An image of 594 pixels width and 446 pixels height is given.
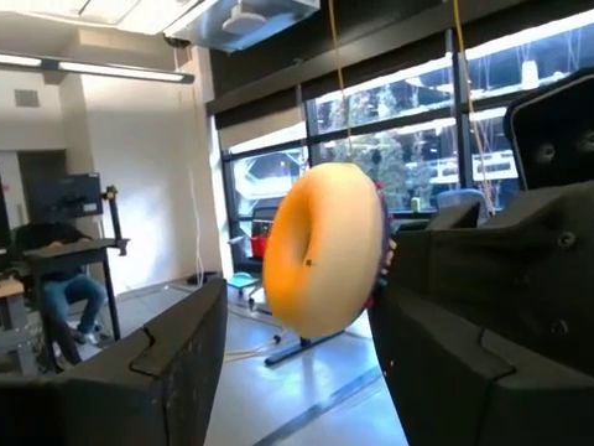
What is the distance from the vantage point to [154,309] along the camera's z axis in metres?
4.405

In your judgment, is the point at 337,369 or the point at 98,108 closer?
the point at 337,369

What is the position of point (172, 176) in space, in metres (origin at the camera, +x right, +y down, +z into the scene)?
(-1.603, -0.596, 5.039)

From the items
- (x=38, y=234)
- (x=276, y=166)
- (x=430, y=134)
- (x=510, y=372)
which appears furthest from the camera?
(x=276, y=166)

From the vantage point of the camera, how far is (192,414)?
67 millimetres

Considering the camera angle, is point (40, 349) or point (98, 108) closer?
point (40, 349)

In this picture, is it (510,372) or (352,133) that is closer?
(510,372)

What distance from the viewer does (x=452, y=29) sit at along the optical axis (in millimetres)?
3141

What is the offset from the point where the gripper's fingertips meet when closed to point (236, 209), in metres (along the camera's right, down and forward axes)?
(-0.801, -0.191, 5.128)

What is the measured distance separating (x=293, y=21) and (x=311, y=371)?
122.65 inches

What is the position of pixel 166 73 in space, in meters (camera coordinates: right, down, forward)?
(-1.533, -1.747, 4.583)

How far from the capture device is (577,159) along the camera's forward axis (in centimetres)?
17.0

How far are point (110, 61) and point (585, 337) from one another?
5105 millimetres

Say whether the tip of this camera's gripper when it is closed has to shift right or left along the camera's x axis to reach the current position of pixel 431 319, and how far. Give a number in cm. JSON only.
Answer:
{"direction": "right", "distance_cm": 2.5}

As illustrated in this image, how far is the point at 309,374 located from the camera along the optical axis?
2.772 m

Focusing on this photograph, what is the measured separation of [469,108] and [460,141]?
259 mm

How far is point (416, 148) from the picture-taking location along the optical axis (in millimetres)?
3590

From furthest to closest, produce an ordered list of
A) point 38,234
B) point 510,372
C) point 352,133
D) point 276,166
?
point 276,166, point 352,133, point 38,234, point 510,372

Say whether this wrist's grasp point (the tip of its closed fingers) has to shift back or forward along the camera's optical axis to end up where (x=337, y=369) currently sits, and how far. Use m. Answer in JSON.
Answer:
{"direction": "forward", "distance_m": 2.694}

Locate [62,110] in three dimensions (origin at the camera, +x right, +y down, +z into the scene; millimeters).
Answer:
(-2856, -1366, 4647)

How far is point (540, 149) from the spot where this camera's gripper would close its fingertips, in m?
0.136

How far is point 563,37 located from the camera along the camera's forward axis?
2.813 metres

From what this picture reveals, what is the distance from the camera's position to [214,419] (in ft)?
7.529

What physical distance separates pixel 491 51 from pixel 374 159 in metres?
1.252

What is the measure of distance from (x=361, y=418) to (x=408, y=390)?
7.834 feet

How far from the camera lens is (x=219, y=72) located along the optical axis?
494.7 cm

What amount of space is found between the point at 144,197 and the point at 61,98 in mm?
1554
